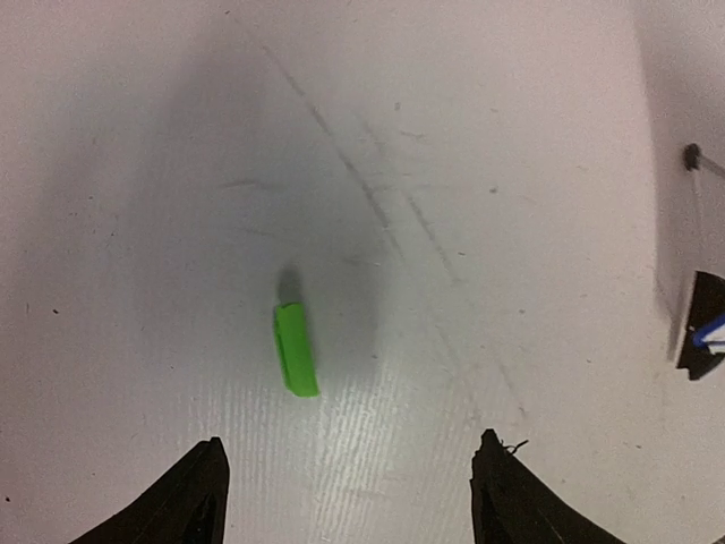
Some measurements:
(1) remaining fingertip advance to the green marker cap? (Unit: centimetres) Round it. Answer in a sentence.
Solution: Looking down the gripper's axis, the fingertips are behind the green marker cap by 8 centimetres.
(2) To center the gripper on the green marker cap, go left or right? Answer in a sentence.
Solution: The green marker cap lies to the gripper's left.
